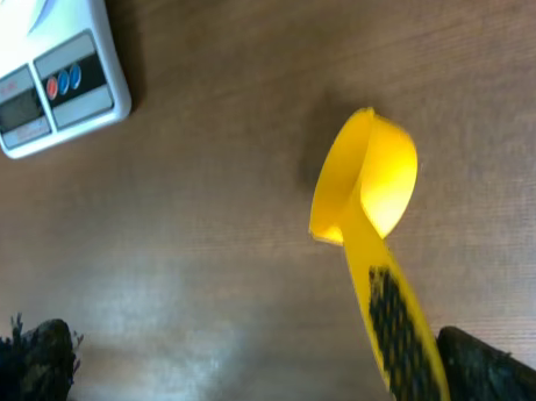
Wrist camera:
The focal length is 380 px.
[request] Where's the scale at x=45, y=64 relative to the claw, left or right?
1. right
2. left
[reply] 2
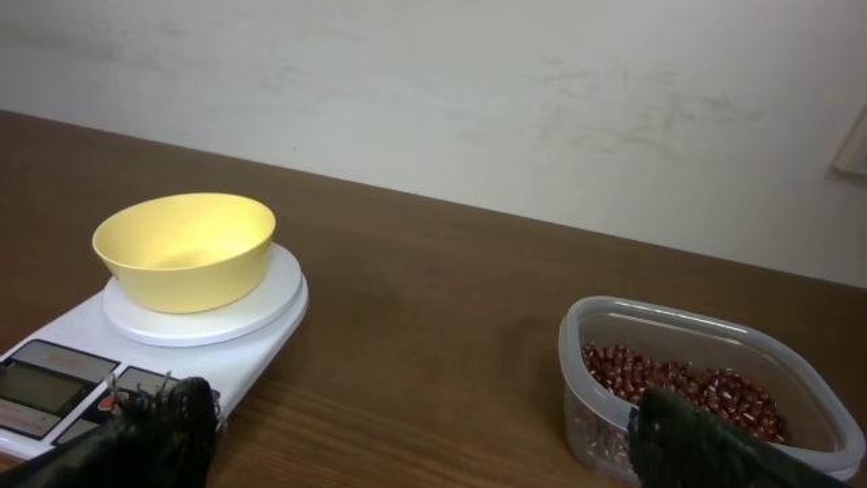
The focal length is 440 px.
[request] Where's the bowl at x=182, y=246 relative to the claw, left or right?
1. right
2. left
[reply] 2
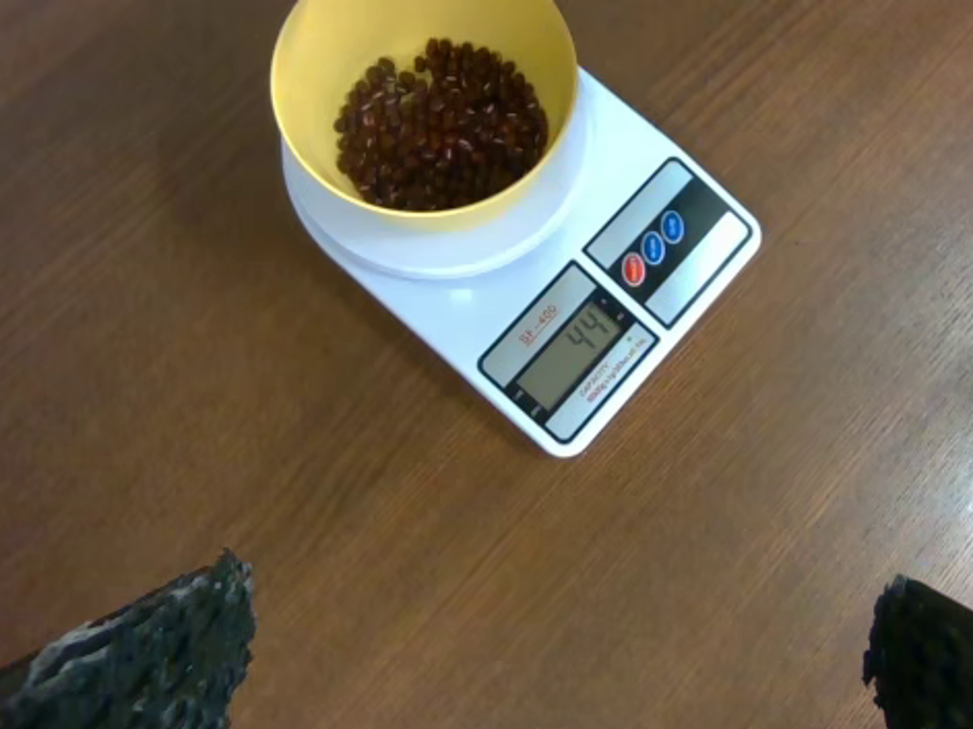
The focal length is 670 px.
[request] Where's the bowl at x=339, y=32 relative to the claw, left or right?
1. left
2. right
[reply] 1
